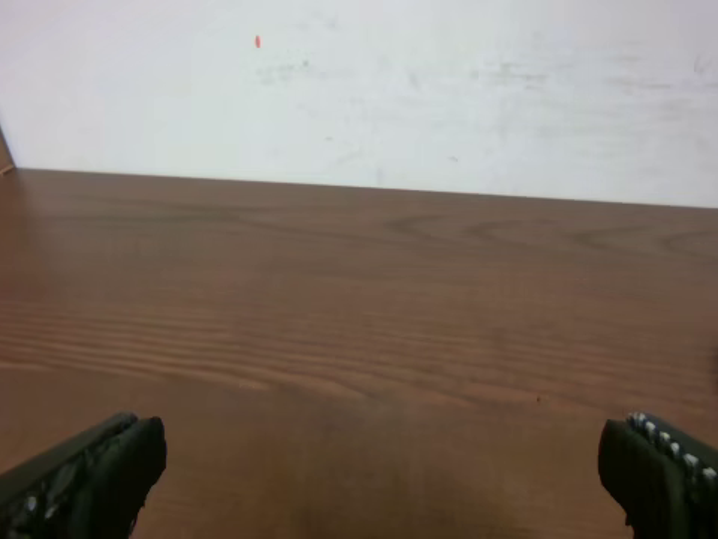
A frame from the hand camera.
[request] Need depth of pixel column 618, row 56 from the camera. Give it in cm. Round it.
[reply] 51cm
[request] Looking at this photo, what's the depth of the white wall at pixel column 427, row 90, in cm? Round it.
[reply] 55cm
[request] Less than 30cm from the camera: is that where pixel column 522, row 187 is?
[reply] no
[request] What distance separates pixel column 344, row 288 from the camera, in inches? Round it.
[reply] 17in
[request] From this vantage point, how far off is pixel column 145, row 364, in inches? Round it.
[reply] 14in
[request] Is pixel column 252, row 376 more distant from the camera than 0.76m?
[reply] no
